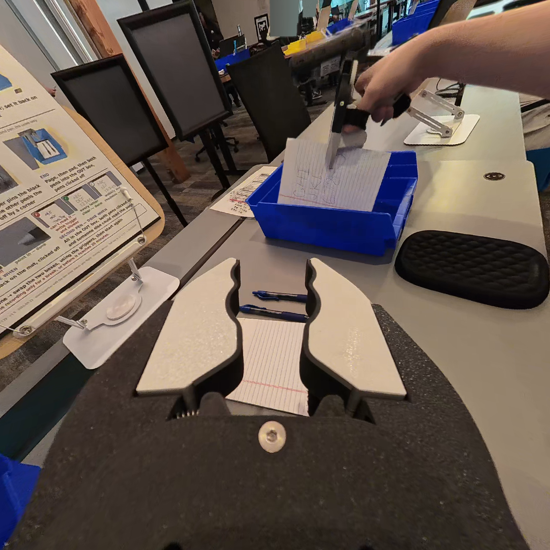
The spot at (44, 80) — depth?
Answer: 115 in
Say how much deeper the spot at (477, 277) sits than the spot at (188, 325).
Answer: 10 in
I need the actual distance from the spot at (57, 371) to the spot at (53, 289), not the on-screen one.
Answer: 8 in
